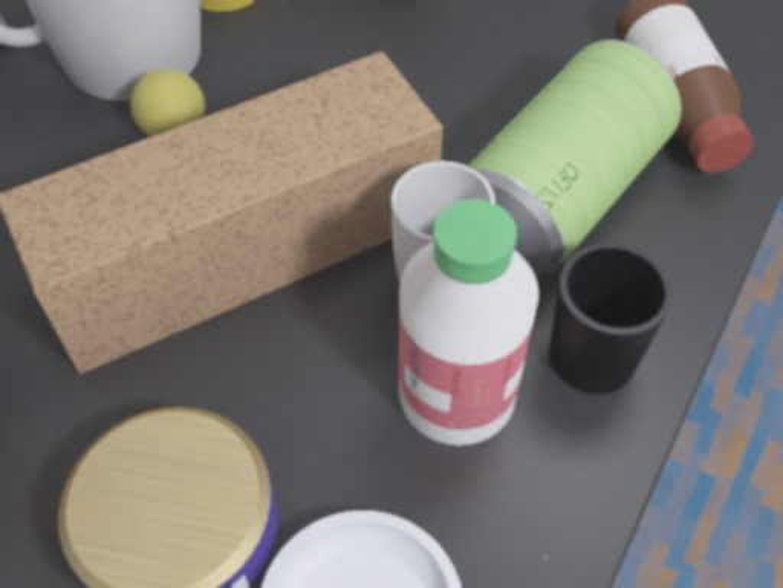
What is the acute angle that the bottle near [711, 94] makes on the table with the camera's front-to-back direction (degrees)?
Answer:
12 degrees.
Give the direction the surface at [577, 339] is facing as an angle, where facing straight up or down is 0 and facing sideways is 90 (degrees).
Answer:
87 degrees.
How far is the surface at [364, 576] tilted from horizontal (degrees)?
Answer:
0 degrees.
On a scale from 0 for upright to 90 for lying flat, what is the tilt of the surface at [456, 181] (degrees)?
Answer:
0 degrees.
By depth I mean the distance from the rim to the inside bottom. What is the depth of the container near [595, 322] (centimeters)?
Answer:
5 cm.
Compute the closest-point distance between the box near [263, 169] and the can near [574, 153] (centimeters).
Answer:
1 cm.
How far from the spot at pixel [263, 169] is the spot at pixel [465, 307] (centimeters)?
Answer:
13 cm.
